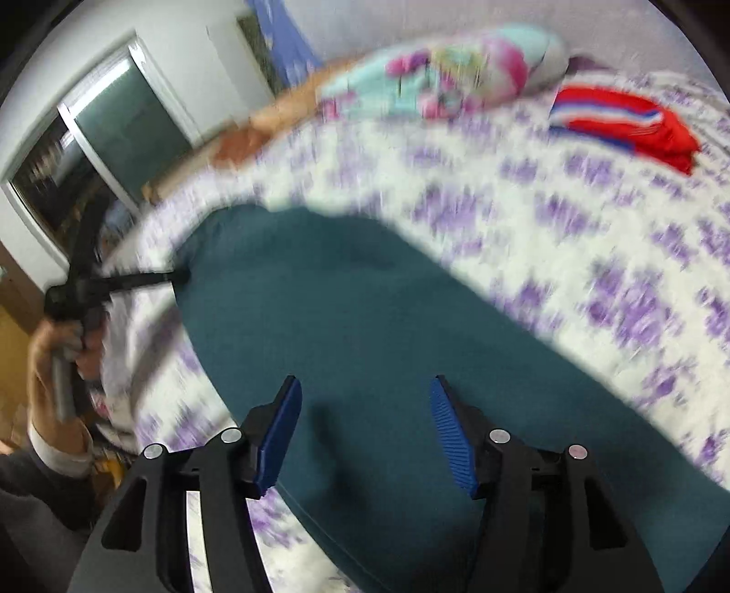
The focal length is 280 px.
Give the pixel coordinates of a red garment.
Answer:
(625, 125)

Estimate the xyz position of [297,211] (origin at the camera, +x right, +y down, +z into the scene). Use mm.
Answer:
(-68, -98, 259)

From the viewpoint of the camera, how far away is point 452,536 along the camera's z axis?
0.09 meters

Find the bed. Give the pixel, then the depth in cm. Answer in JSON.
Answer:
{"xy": [570, 219], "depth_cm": 16.4}

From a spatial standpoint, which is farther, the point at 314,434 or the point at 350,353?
the point at 350,353

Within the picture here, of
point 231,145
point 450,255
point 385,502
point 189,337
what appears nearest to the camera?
point 385,502

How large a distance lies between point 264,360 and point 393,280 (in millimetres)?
100

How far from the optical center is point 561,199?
178mm

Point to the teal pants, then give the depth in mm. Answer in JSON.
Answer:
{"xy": [365, 329], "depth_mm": 165}

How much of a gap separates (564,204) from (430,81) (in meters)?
0.27

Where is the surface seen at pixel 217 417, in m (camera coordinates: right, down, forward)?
(-0.106, 0.076, 0.171)

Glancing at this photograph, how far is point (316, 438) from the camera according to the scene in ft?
0.44

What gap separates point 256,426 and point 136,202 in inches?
67.19

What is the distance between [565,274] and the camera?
0.14 meters

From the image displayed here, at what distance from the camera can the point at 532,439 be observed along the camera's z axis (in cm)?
10.0

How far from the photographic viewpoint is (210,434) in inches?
6.50

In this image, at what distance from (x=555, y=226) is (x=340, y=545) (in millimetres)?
240

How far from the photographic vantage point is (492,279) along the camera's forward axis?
0.16m

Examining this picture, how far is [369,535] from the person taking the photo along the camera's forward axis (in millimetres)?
98

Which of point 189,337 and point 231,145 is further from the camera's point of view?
point 231,145
